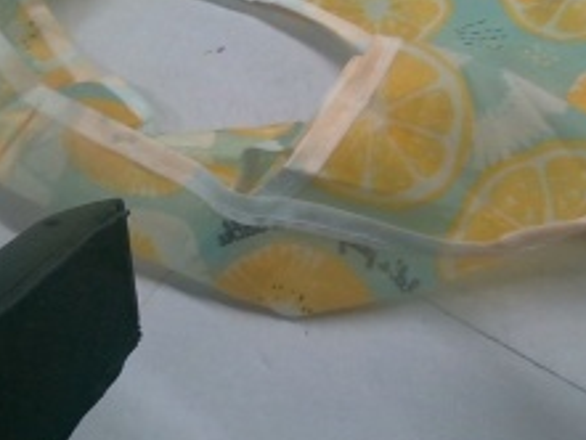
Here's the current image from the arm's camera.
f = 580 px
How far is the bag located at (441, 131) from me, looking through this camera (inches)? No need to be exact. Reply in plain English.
The bag located at (441, 131) sits about 6 in away.
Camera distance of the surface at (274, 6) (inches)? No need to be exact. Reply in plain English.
Around 9 in.
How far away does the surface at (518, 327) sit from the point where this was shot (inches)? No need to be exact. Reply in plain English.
It's roughly 5 in from the lens.
